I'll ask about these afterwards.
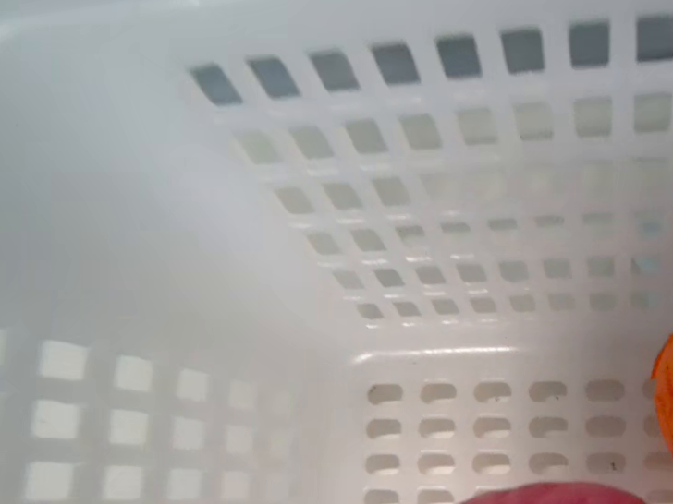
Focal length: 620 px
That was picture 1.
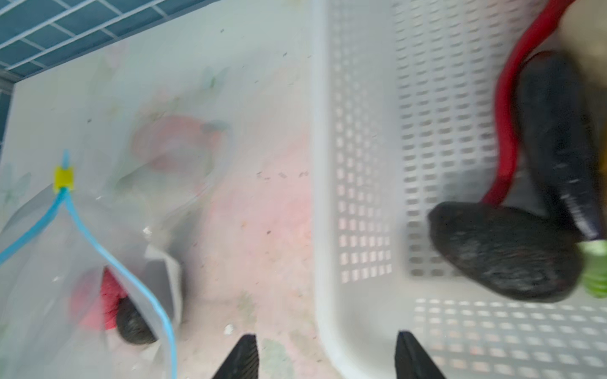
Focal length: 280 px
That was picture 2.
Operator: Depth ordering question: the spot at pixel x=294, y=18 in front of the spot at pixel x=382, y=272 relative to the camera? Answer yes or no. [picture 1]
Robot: yes
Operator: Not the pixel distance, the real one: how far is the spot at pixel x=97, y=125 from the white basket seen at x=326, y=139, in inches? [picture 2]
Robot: 18.1in
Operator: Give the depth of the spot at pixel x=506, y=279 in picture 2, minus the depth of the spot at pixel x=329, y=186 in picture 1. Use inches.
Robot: 1.1in
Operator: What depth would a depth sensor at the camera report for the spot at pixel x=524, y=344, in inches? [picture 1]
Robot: 6.9in
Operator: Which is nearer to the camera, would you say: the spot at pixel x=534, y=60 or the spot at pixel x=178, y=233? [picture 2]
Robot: the spot at pixel x=534, y=60
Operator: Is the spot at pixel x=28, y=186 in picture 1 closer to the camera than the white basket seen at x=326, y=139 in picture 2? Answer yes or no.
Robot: yes
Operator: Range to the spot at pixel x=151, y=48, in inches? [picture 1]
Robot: 4.6in
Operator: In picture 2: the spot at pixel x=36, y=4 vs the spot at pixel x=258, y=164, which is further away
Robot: the spot at pixel x=36, y=4
